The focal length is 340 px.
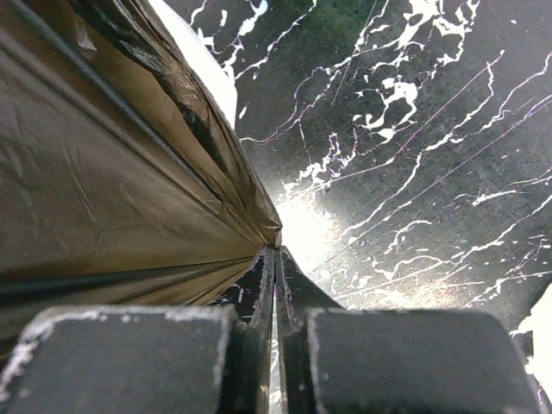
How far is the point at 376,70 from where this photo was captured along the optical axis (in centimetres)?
23.2

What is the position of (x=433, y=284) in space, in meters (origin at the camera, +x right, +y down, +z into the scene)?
(0.117, 0.056, 0.255)

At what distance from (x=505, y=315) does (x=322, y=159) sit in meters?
0.18

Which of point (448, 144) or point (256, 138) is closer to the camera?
point (448, 144)

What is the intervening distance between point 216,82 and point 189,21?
0.05 metres

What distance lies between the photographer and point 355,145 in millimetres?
246

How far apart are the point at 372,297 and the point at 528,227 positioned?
0.12 m

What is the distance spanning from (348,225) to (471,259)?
0.09m

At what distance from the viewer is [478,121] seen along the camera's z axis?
224 mm

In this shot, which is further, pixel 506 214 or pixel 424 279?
pixel 424 279

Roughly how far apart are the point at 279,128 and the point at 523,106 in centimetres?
16.4

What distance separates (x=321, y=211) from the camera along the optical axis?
26.3 centimetres

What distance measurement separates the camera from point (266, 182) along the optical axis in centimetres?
26.9

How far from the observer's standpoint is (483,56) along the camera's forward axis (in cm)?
21.5

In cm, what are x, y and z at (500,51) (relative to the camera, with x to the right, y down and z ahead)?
(14.1, -10.1, 21.3)

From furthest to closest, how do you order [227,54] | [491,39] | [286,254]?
[227,54] → [491,39] → [286,254]

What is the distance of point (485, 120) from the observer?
0.22 metres

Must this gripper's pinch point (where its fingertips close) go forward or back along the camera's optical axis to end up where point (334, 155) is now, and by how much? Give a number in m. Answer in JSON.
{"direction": "forward", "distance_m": 0.102}

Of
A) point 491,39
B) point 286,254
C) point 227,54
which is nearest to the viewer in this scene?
point 286,254

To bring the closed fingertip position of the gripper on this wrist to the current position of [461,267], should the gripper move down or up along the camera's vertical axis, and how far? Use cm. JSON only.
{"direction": "down", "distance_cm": 2.3}

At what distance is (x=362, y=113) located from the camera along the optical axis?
240 mm

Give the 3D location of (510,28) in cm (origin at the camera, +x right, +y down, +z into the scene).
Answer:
(14.4, -11.4, 20.9)

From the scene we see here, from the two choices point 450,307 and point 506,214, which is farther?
point 450,307

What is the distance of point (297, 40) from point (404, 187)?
0.13 meters

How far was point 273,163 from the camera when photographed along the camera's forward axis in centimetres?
26.4

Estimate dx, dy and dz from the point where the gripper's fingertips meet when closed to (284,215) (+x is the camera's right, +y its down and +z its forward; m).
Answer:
(0.006, -0.016, 0.122)

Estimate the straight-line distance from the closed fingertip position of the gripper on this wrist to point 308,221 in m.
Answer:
0.12
